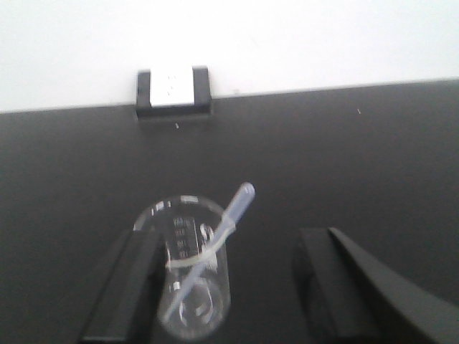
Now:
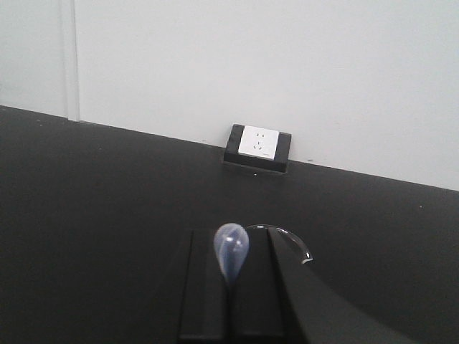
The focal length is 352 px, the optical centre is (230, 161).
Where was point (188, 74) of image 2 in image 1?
[62, 25]
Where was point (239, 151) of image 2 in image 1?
[153, 104]
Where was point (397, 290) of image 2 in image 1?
[349, 217]
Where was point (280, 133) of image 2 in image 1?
[194, 69]
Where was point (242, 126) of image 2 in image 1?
[148, 72]
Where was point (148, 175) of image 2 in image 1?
[45, 164]
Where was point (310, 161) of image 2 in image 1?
[236, 91]
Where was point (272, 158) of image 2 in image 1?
[191, 101]
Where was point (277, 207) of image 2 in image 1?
[206, 158]
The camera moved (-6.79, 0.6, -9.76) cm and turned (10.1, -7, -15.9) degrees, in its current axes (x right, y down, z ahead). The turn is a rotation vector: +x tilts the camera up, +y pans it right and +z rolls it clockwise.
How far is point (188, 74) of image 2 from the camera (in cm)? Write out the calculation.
In image 1: (62, 25)
Lens distortion: small
With the camera's turn undone = (62, 25) rotated by (-10.1, 7, 15.9) degrees = (150, 65)
Disparity in x = 150 - 188 = -38 px
Pixels from centre = 150 - 230 = -80 px
Depth = (focal length × move right - pixels from centre × move ahead) / disparity = (352 × (-6.79) - (-80) × (-9.76)) / (-38) = (-2390.08 - 780.8) / (-38) = -3170.88 / (-38) = 83.4 cm
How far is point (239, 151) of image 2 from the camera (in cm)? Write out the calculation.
In image 1: (153, 104)
Lens distortion: small
With the camera's turn undone = (153, 104) rotated by (-10.1, 7, 15.9) degrees = (207, 154)
Disparity in x = 207 - 239 = -32 px
Pixels from centre = 207 - 230 = -23 px
Depth = (focal length × move right - pixels from centre × move ahead) / disparity = (352 × (-6.79) - (-23) × (-9.76)) / (-32) = (-2390.08 - 224.48) / (-32) = -2614.56 / (-32) = 81.7 cm
